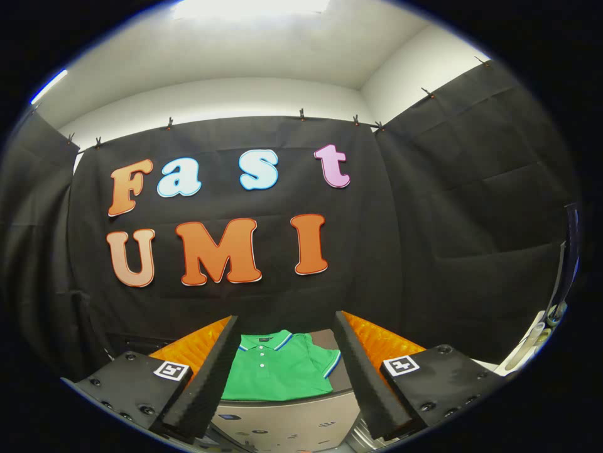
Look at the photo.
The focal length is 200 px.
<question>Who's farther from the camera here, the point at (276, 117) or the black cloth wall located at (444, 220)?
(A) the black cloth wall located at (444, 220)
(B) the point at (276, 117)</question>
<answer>B</answer>
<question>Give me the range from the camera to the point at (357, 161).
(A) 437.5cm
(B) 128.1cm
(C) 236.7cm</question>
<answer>B</answer>
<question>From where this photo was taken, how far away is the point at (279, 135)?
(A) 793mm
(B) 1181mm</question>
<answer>B</answer>
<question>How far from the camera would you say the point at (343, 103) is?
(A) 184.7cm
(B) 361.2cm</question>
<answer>A</answer>
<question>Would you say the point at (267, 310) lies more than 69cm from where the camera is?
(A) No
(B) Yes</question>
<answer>B</answer>
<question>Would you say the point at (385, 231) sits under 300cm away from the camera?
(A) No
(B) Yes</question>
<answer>B</answer>
